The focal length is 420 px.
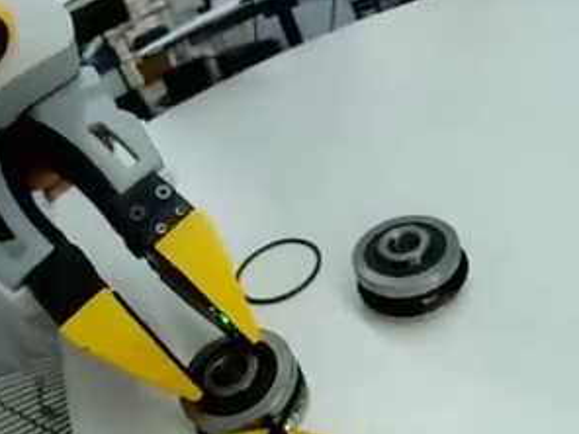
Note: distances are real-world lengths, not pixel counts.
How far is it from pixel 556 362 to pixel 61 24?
0.672 feet

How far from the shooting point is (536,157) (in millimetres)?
198

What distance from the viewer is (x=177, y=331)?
0.606 ft

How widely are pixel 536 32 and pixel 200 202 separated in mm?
411

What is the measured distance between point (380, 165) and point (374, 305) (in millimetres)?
117

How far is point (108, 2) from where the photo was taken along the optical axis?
295.4 centimetres

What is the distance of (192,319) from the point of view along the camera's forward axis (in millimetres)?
188

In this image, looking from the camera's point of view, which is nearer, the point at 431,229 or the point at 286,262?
the point at 431,229

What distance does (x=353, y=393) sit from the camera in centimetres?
13.0

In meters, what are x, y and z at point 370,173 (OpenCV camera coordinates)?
(0.048, -0.026, 0.241)

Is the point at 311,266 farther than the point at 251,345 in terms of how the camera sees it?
Yes

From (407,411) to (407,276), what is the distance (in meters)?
0.047

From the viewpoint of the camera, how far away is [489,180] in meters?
0.197

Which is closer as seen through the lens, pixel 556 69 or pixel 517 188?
pixel 517 188

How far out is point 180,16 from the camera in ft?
12.975

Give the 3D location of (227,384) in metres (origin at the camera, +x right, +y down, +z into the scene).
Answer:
(-0.020, 0.054, 0.124)

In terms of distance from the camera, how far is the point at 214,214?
265 millimetres

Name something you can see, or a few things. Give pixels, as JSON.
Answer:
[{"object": "loose black ring", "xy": [278, 272]}]
